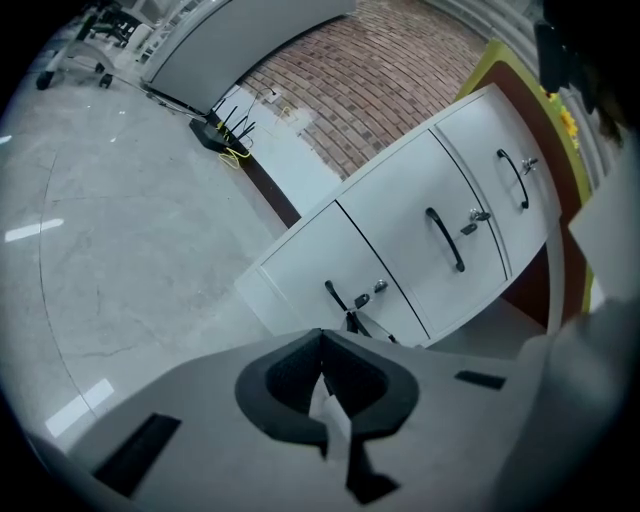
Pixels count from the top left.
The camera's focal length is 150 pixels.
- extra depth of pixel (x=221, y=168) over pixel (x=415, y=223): 35.0 centimetres
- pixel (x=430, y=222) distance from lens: 18.7 centimetres
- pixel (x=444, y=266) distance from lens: 19.3 centimetres
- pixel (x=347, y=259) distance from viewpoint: 22.7 centimetres
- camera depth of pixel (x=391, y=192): 19.3 centimetres
